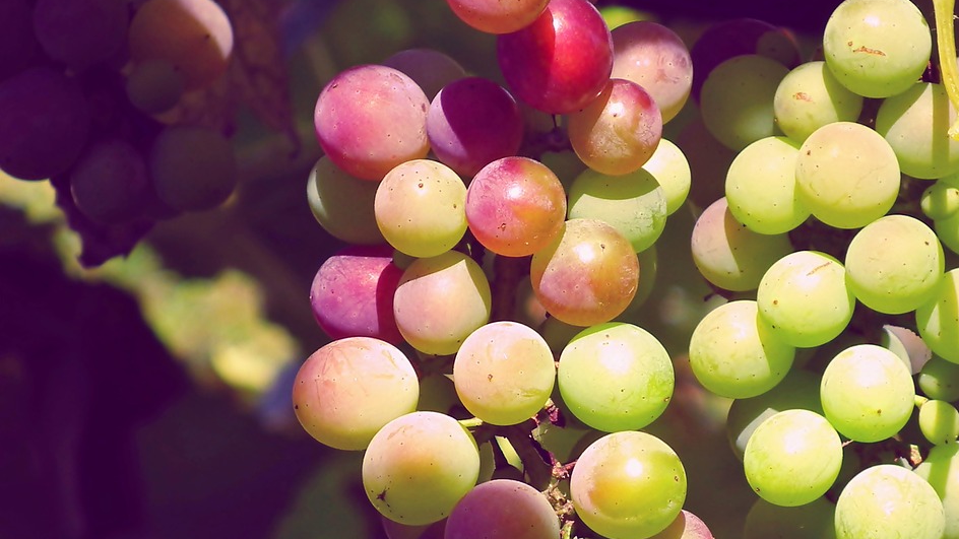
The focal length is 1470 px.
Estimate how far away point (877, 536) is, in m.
0.216
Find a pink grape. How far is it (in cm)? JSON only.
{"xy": [558, 56], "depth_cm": 21.7}
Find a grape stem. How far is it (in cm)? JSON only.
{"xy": [948, 49], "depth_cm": 22.0}
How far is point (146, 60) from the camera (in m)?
0.248
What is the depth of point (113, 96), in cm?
24.7
